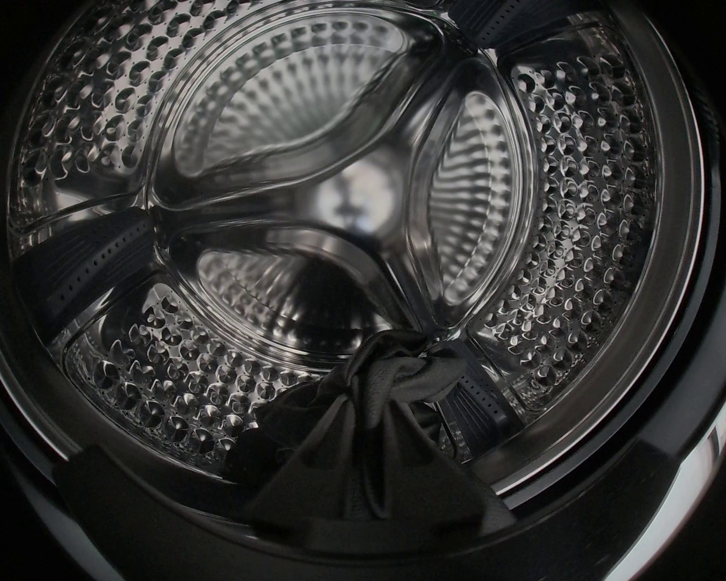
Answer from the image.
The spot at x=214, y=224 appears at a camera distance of 179 millimetres.
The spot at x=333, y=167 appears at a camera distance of 157 millimetres.
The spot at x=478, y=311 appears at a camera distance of 290 millimetres.
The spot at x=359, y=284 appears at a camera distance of 242 millimetres.
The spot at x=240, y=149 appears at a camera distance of 148 millimetres.
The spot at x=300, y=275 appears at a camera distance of 237 millimetres.
